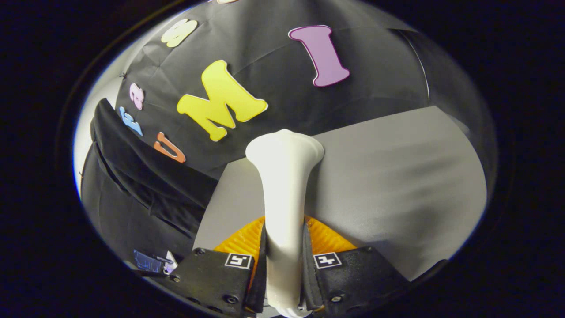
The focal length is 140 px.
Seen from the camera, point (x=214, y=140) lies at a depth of 66.5 cm.
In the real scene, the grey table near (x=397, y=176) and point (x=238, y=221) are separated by 23.1 cm, point to point.
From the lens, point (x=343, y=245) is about 7.7 cm away.
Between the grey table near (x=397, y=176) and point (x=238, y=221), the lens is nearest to the grey table near (x=397, y=176).
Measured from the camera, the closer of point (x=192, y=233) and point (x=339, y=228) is point (x=339, y=228).
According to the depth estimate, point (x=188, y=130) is 61.4 cm from the camera.
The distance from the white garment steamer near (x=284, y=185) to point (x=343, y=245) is 8.4 cm.
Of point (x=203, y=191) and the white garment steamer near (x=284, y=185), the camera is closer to the white garment steamer near (x=284, y=185).
